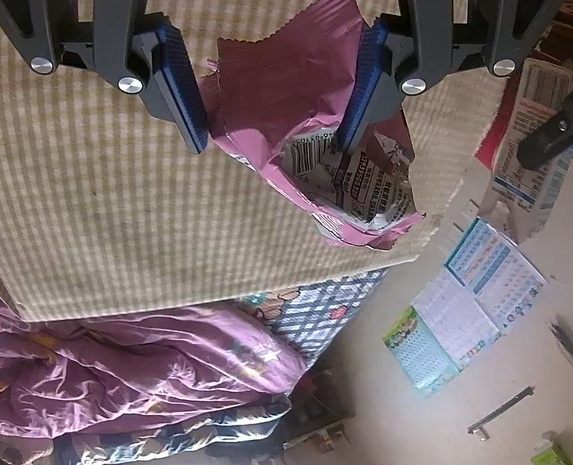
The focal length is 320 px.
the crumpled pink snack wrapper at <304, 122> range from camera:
9.6 cm
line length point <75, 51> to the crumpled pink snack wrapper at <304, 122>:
7.2 cm
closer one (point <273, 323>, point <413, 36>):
point <413, 36>
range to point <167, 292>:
29.8 cm
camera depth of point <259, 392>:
143.9 cm
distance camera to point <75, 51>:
5.9 cm
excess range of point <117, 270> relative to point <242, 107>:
15.6 cm
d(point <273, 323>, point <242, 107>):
111.0 cm
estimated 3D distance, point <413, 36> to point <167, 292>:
30.2 cm
